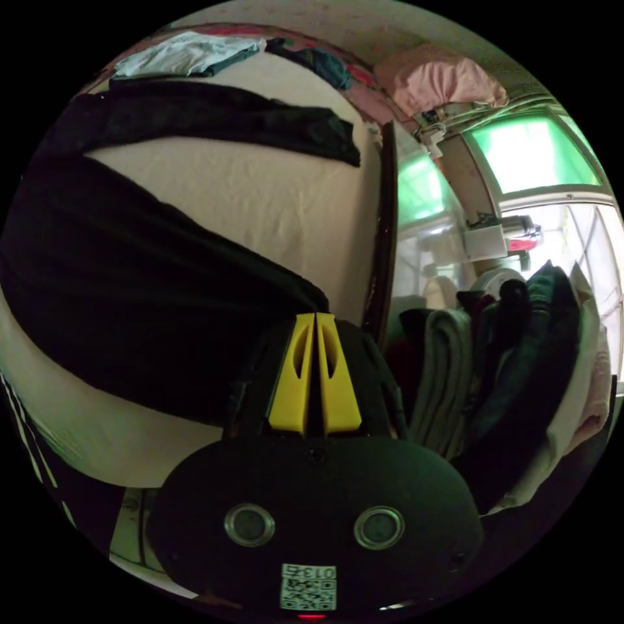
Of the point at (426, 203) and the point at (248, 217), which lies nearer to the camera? The point at (248, 217)
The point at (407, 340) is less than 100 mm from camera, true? No
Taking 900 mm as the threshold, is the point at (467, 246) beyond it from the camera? No
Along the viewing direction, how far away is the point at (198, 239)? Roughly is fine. 159 mm
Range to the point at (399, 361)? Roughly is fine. 218 mm
